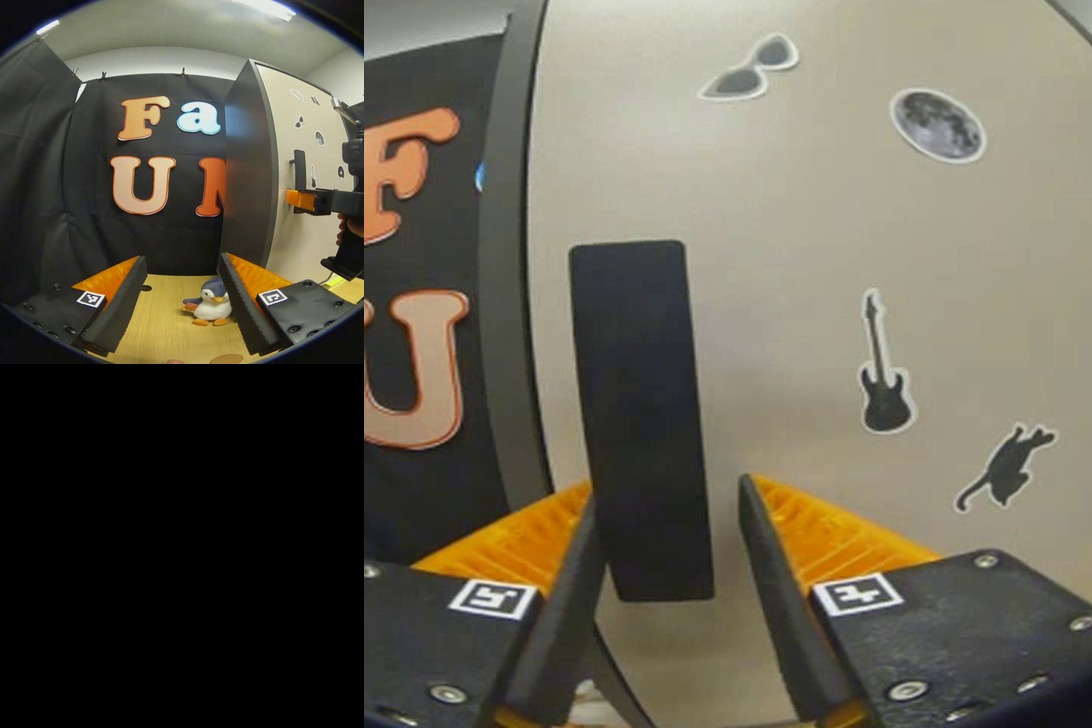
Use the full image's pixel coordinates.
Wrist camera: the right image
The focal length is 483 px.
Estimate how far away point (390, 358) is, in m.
0.658
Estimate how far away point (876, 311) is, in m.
0.167
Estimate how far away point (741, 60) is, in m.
0.197
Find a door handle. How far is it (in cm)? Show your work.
Location: (639, 418)
Opposite edges: (585, 428), (699, 417)
Apparent size = √((699 - 585)² + (428 - 417)²) = 115 px
Physical size ≈ 3.2 cm
Distance = focal length · physical size / apparent size = 483 · 3.2 / 115 = 13.4 cm
